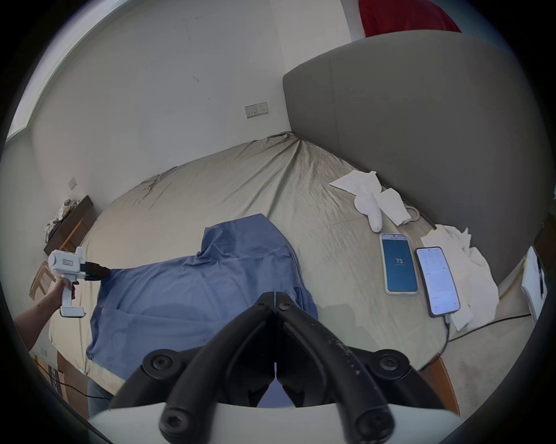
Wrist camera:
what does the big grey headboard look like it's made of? it looks like it's padded and covered in smooth leather or a similar material.
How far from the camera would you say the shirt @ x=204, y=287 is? Its depth is about 0.323 m.
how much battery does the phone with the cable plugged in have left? i can't tell its battery level from this photo.
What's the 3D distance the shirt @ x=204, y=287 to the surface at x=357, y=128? Just about 0.670 m.
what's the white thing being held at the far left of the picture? it's a white handheld device with a dark front end, probably a gripper tool.
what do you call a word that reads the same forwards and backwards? a palindrome
